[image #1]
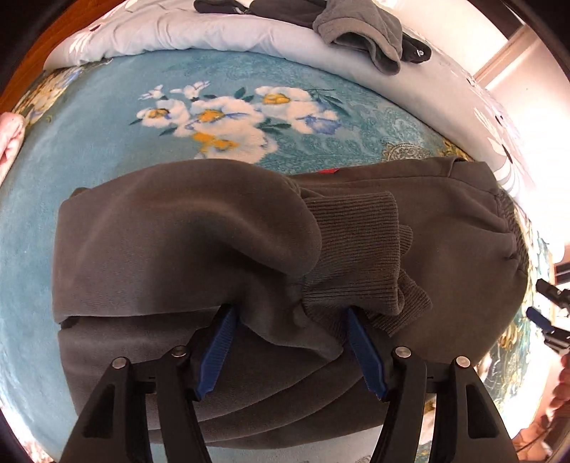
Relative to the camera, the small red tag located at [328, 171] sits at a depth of 7in.
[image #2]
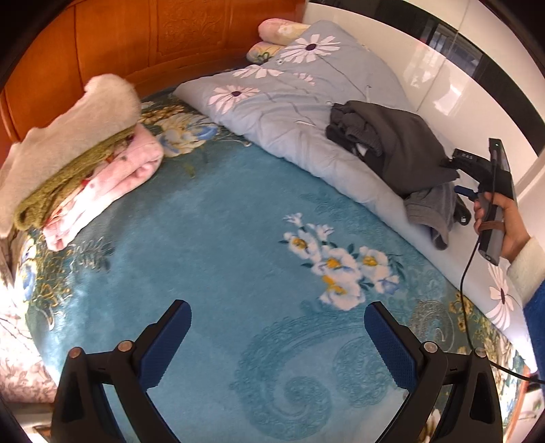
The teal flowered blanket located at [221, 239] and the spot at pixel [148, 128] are 16in apart.
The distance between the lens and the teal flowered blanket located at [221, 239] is 13in.
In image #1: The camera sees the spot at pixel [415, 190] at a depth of 6in.
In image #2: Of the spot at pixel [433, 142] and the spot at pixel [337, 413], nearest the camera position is the spot at pixel [337, 413].
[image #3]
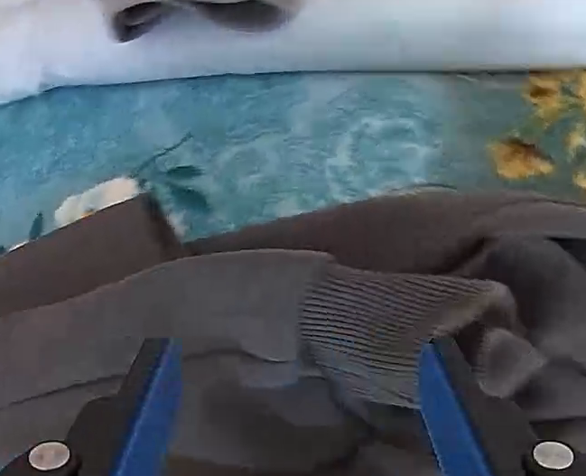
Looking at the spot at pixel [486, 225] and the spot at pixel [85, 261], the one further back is the spot at pixel [85, 261].
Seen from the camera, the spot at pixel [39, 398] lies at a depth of 8in.
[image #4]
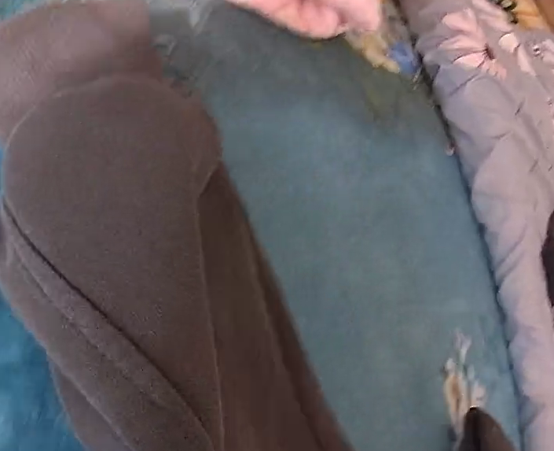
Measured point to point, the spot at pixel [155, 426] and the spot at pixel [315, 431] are 5in apart.
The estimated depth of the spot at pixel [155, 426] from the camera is 4in.
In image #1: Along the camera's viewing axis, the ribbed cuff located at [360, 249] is 4in out.
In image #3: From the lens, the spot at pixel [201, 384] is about 8in away.
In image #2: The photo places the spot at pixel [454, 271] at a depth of 13in.
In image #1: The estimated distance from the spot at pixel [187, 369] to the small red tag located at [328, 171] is 6in.
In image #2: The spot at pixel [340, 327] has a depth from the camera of 11in.
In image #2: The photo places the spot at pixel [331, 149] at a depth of 16in.
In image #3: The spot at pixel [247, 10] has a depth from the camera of 11in.
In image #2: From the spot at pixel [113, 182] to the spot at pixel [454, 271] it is 28in.
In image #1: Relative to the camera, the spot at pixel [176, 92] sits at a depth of 7in.
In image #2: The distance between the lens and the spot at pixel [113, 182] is 11in.
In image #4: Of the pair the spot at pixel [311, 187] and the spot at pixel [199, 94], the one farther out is the spot at pixel [311, 187].
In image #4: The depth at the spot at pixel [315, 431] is 8in.
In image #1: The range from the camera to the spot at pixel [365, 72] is 8in.
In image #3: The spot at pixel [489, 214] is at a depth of 7in.
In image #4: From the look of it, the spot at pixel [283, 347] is 8in from the camera.
